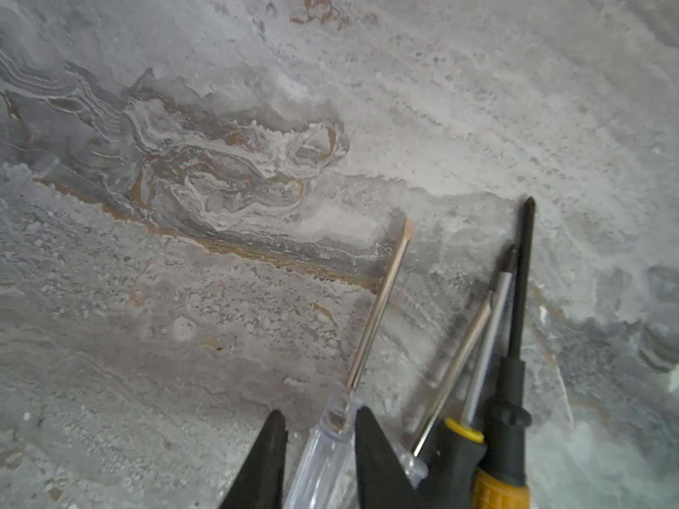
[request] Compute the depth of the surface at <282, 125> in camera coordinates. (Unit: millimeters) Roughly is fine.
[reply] 133 millimetres
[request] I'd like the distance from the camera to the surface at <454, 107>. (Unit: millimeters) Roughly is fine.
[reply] 139 millimetres
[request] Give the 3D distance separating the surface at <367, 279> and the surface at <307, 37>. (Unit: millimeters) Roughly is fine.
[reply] 111 millimetres
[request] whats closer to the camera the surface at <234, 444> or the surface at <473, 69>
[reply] The surface at <234, 444>
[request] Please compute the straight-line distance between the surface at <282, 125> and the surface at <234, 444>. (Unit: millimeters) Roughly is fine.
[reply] 135 millimetres
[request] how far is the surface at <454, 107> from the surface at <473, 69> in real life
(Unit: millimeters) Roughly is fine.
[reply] 20 millimetres
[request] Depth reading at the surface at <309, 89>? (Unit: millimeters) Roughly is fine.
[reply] 135 millimetres
